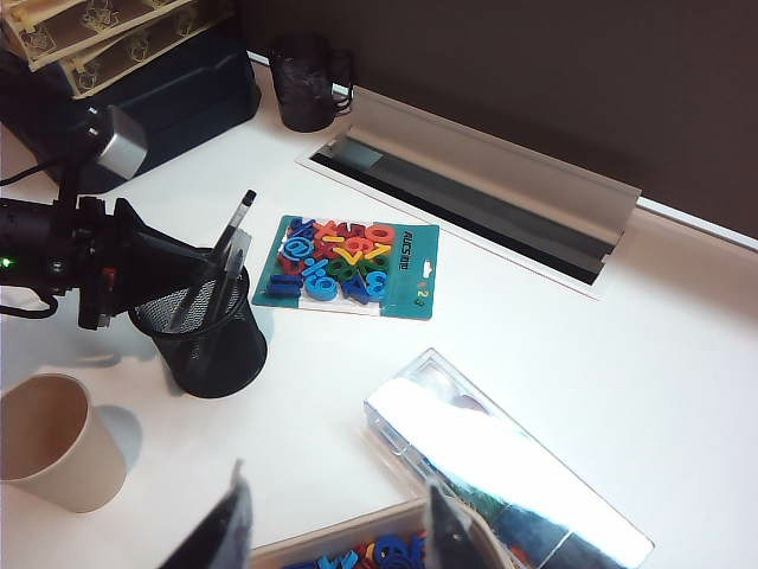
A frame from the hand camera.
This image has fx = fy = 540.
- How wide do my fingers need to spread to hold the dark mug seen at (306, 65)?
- about 10.1 cm
